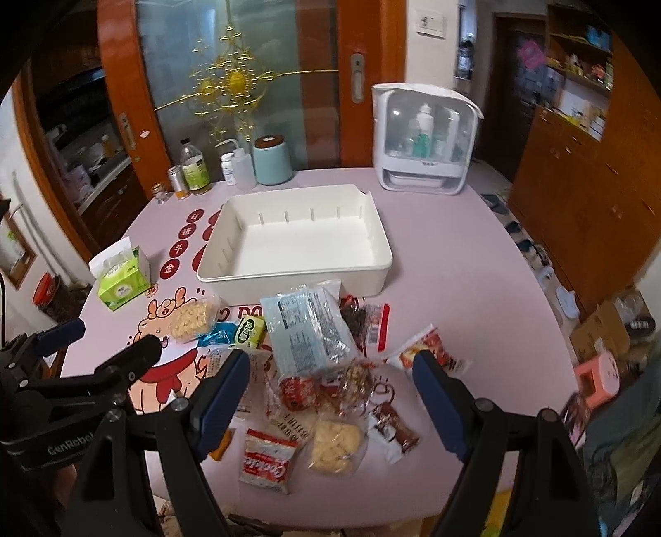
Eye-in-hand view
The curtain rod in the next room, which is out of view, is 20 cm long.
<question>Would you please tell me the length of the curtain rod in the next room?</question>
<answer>The curtain rod is 20 cm long.</answer>
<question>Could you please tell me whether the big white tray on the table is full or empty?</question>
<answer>The big white tray is empty.</answer>
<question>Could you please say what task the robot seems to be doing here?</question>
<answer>It seems to be sorting the snack packets on the table, probably to put them into a container.</answer>
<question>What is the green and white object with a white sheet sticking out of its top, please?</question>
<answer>A pack of tissues</answer>
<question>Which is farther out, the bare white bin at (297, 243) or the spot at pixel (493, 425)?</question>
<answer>The bare white bin at (297, 243).</answer>
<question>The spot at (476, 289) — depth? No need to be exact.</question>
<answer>17 inches.</answer>
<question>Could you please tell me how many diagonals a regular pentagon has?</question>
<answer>A regular pentagon has five diagonals.</answer>
